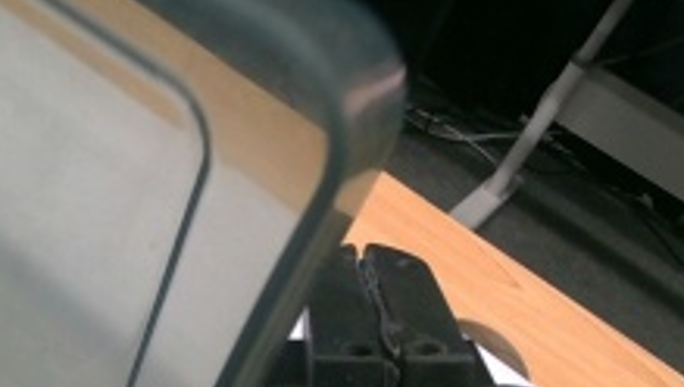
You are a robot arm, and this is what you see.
Q: What depth would a depth sensor at the camera report for pixel (x=573, y=220) (m)? Tell me briefly.
A: Pixel (x=573, y=220) has a depth from the camera of 1.76m.
Q: If I'm looking through this camera, how far away is pixel (x=488, y=207) (m)? Answer in a sentence.
A: Relative to the camera, pixel (x=488, y=207) sits at a depth of 1.61m.
Q: From where this photo was taken, how far away is pixel (x=673, y=32) (m)? Tell me briefly.
A: The camera's distance to pixel (x=673, y=32) comes out to 1.50m.
Q: Who's farther from the camera here, pixel (x=644, y=173) or pixel (x=560, y=369)? Answer in a sentence.
A: Ranking pixel (x=644, y=173) and pixel (x=560, y=369) by depth, the farther comes out as pixel (x=644, y=173).
Q: Work out how far pixel (x=563, y=276) is from the camera's viewpoint. Measure in m. Tell me briefly.
A: Measured from the camera, pixel (x=563, y=276) is 1.56m away.
Q: Estimate how far from the lens pixel (x=407, y=20) is. Measure in m. Tell me briefly.
A: In this image, the depth of pixel (x=407, y=20) is roughly 1.68m.
